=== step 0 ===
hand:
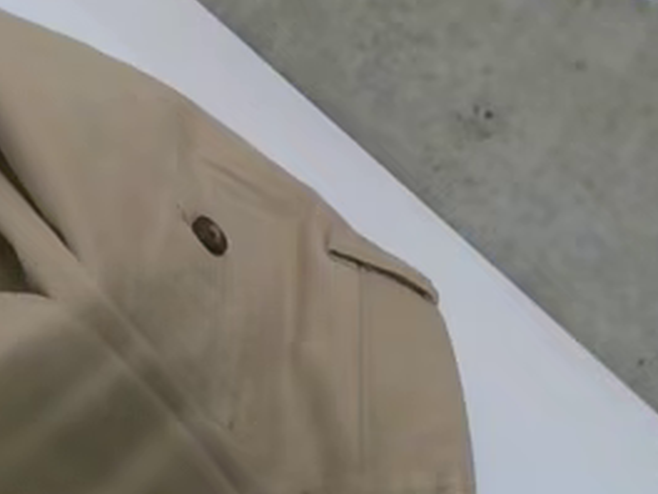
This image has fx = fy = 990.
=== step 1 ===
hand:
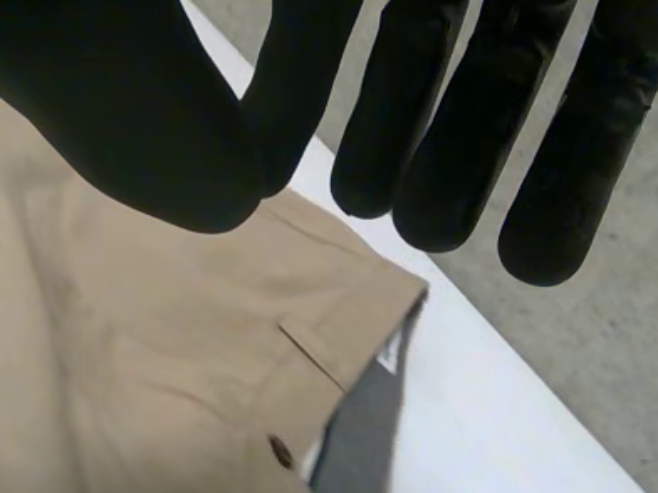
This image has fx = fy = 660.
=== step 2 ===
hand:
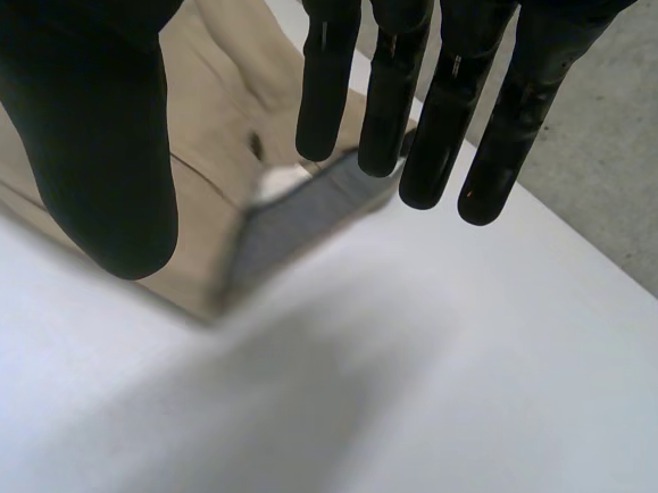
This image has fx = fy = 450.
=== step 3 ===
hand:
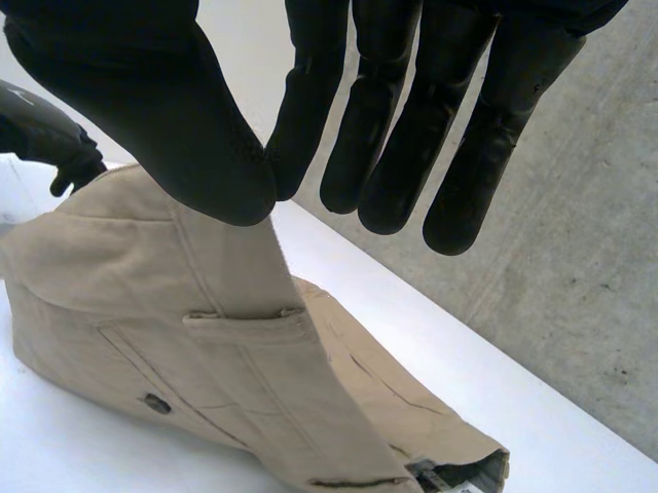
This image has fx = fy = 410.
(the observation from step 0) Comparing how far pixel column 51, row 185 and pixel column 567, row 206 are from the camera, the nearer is pixel column 51, row 185.
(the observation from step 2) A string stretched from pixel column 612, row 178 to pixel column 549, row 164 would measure 7.6 cm.
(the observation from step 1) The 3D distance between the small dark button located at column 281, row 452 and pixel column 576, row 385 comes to 33.8 cm.
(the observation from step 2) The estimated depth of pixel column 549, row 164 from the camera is 60.1 cm.
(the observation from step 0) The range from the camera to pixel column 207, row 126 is 41.8 cm.
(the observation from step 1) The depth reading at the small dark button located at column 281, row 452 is 38.2 cm.
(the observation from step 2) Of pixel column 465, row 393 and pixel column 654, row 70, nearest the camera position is pixel column 465, row 393.
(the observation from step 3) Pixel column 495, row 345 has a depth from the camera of 65.4 cm.
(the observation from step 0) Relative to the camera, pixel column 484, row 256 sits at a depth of 70.6 cm.
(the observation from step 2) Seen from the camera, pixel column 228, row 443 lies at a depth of 24.6 cm.
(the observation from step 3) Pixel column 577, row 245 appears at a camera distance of 58.3 cm.
